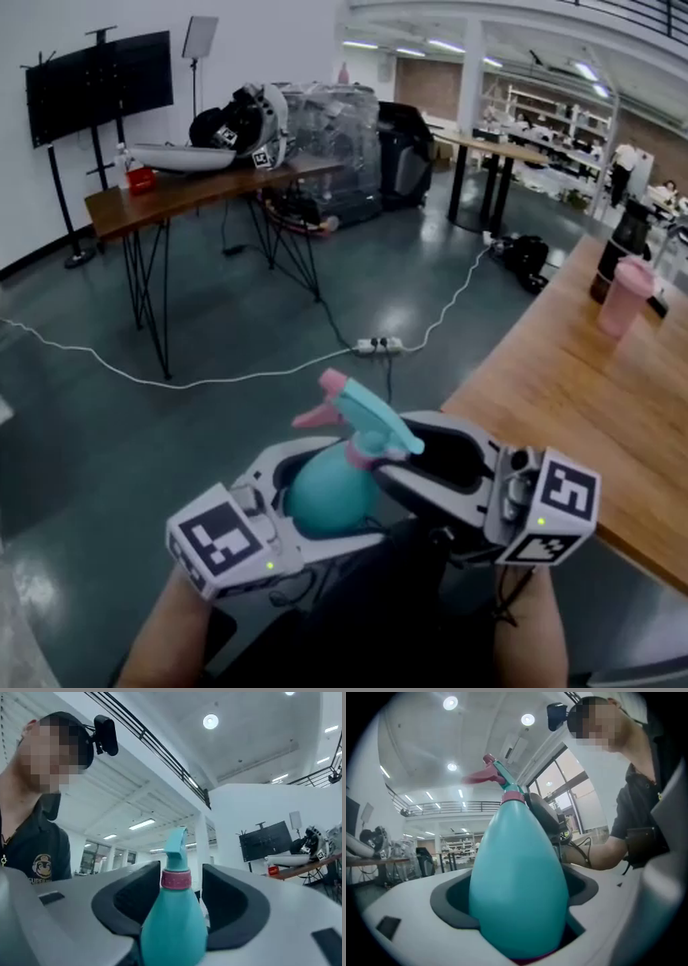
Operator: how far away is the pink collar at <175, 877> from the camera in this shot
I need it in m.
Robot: 0.11 m
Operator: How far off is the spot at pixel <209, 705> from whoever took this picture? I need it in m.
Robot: 2.27 m
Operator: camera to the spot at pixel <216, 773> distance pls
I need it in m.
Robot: 4.76 m
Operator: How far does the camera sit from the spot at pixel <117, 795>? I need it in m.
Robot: 2.77 m
